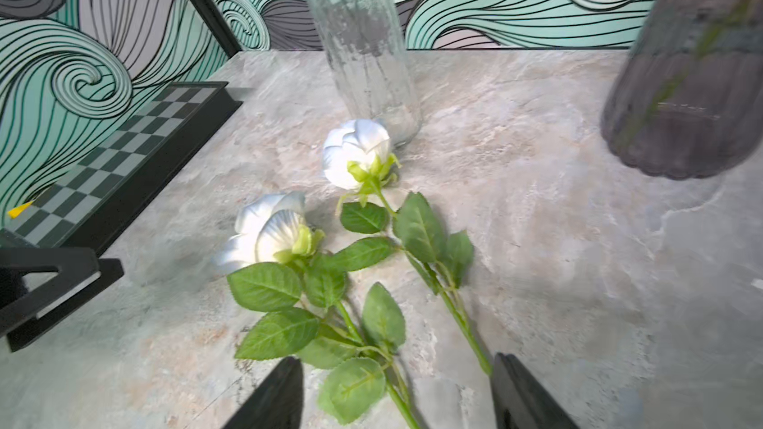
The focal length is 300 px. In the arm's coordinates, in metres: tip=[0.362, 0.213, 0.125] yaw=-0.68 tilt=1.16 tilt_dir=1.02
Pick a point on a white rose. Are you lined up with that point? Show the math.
White rose: at (357, 142)
Going straight down, the gripper lands at: (449, 416)
Gap right in the picture ≈ -0.056 m
Gap up in the picture ≈ 0.191 m
Picture right, in the arm's axes = (cos(yaw), sin(yaw)) = (cos(-0.68), sin(-0.68)) = (0.778, -0.629)
Picture up, in the arm's axes = (-sin(yaw), cos(yaw)) = (0.629, 0.778)
Move = gap right * picture right + gap up * picture up = -0.056 * (0.778, -0.629) + 0.191 * (0.629, 0.778) = (0.077, 0.184) m
Target = tip + move = (0.362, 0.213) + (0.077, 0.184) = (0.439, 0.397) m
Distance to move = sqrt(0.077^2 + 0.184^2) = 0.199 m
Lined up (within 0.02 m)? 0.199 >= 0.02, so no
